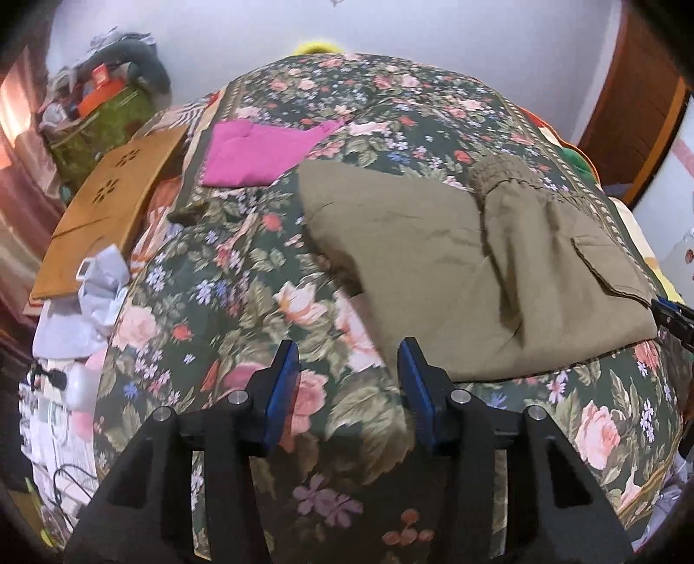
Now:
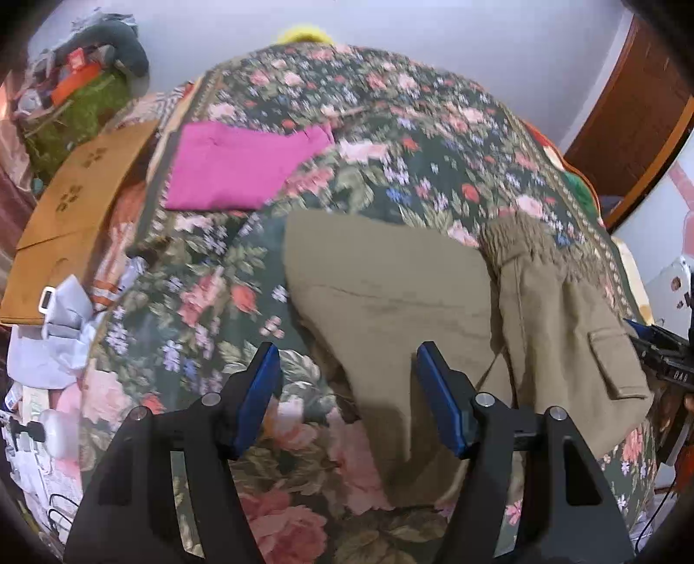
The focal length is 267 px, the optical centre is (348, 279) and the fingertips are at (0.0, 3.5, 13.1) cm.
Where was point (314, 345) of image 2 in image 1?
[327, 247]
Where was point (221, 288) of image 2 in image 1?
[253, 219]
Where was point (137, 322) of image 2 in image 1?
[176, 266]
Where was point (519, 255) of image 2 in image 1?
[499, 183]
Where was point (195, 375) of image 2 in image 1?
[226, 292]
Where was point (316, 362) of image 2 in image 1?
[329, 258]
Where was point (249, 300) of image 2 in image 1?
[277, 223]
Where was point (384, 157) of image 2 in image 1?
[385, 131]
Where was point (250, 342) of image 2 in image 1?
[276, 248]
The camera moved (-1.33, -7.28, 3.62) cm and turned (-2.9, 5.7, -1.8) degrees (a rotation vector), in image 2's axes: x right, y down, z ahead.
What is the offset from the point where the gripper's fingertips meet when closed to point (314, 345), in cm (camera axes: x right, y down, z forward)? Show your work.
In image 1: (327, 247)
Lens distortion: small
Corrected for the turn = (327, 247) rotated by (2.9, -5.7, 1.8) degrees = (301, 232)
Parallax in y = 232 - 345 = -113 px
Pixels from centre = 232 - 279 = -47 px
Depth = (focal length * move down - pixels from centre * move ahead) / parallax = (267 * (-7.28) - (-47) * 3.62) / (-113) = (-1943.76 - (-170.14)) / (-113) = -1773.62 / (-113) = 15.7 cm
Right of the camera: about -2.1 cm
Down from the camera: about 4.0 cm
Offset = (right, down, depth) - fingertips = (-2.1, 4.0, 15.7) - (0.0, 3.5, 13.1) = (-2.1, 0.5, 2.6) cm
If I closed now, would that point be between the fingertips? no
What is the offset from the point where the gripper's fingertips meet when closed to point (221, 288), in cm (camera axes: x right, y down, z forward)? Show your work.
In image 1: (253, 219)
Lens distortion: small
Corrected for the turn = (253, 219) rotated by (2.9, -5.7, 1.8) degrees = (223, 198)
Parallax in y = 198 - 288 = -90 px
Pixels from centre = 198 - 279 = -81 px
Depth = (focal length * move down - pixels from centre * move ahead) / parallax = (267 * (-7.28) - (-81) * 3.62) / (-90) = (-1943.76 - (-293.22)) / (-90) = -1650.54 / (-90) = 18.3 cm
Right of the camera: about -9.5 cm
Down from the camera: about 0.7 cm
Offset = (right, down, depth) - fingertips = (-9.5, 0.7, 18.3) - (0.0, 3.5, 13.1) = (-9.5, -2.8, 5.2) cm
If I closed now, would that point be between the fingertips? no
